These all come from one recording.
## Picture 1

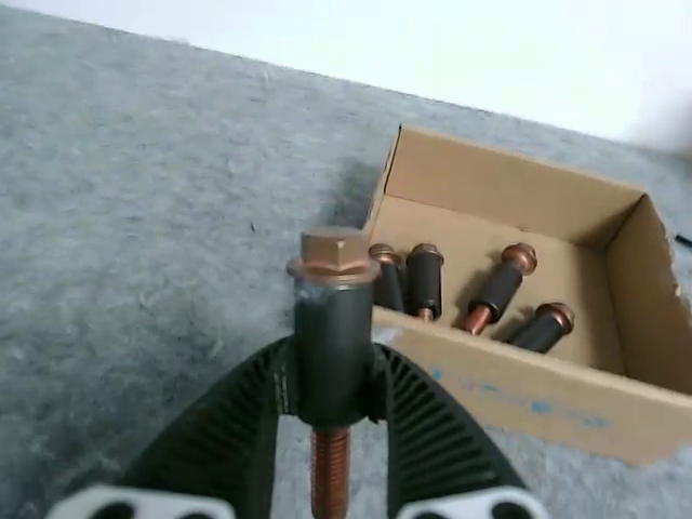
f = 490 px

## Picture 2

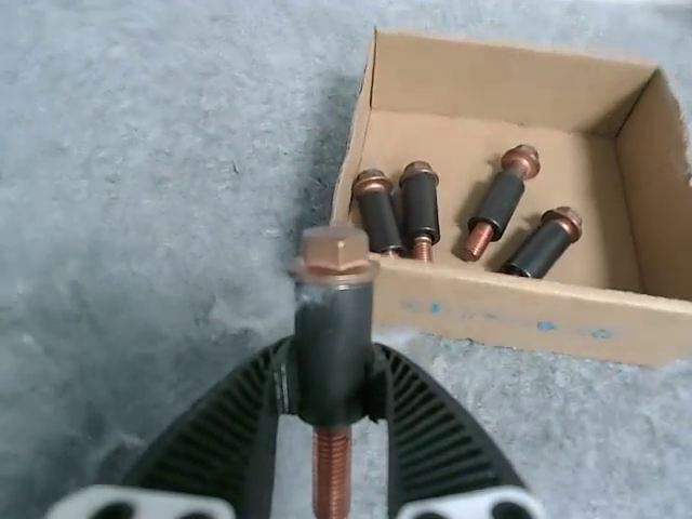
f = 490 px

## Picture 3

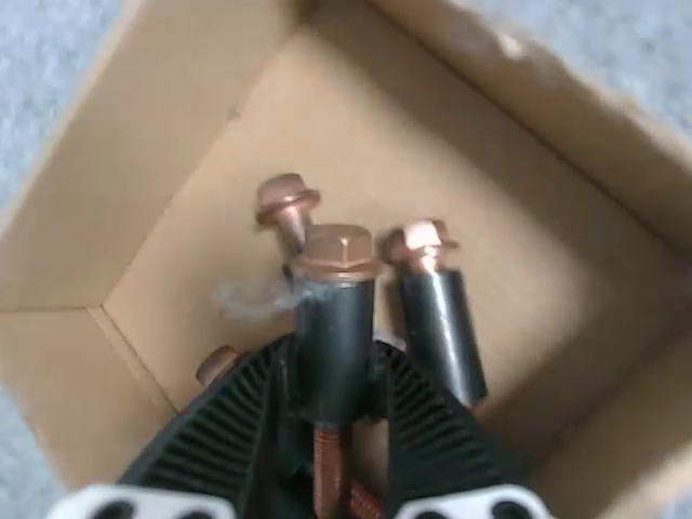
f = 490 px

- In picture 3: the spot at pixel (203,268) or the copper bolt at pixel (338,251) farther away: the spot at pixel (203,268)
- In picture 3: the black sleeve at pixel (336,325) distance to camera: 0.112 m
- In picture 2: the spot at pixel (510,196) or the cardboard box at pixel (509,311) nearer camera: the cardboard box at pixel (509,311)
